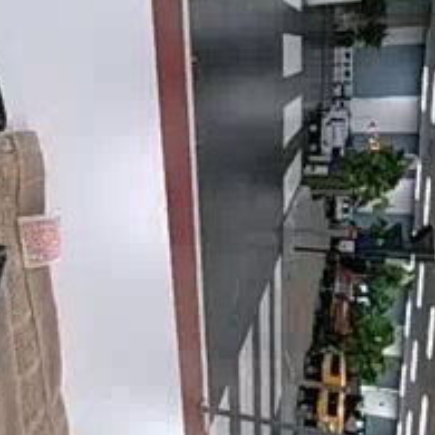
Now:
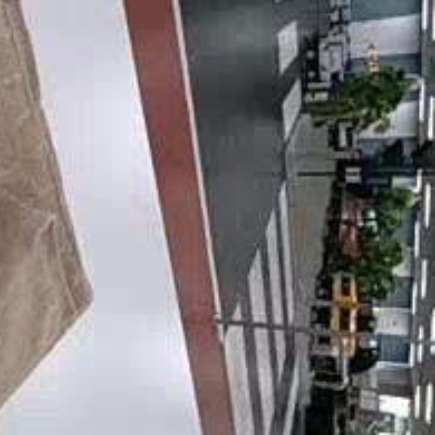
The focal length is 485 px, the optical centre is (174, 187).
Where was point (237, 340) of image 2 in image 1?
[223, 431]
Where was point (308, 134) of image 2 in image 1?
[307, 207]
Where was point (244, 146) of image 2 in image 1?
[244, 220]
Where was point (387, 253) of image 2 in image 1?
[378, 333]
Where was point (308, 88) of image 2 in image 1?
[309, 160]
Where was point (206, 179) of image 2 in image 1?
[204, 256]
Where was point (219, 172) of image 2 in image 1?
[218, 249]
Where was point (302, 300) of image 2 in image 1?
[289, 378]
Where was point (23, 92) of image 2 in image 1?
[39, 384]
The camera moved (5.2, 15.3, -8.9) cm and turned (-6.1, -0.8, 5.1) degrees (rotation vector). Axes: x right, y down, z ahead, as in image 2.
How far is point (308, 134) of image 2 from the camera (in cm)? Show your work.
Match in image 1: (307, 207)
Lens distortion: small
With the camera's turn undone = (307, 207) rotated by (6.1, 0.8, -5.1) degrees = (314, 143)
Parallax in y = 143 - 134 = 9 px, too small to triangulate
Estimated depth ~ 820.6 cm
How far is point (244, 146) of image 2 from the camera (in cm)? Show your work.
Match in image 1: (244, 220)
Lens distortion: small
With the camera's turn undone = (244, 220) rotated by (6.1, 0.8, -5.1) degrees = (251, 162)
Parallax in y = 162 - 146 = 16 px
Pixels from centre = 162 - 187 = -25 px
Depth = (focal length * move down - pixels from centre * move ahead) / parallax = (485 * 15.3 - (-25) * (-8.9)) / 16 = (7420.5 - 222.5) / 16 = 7198 / 16 = 449.9 cm
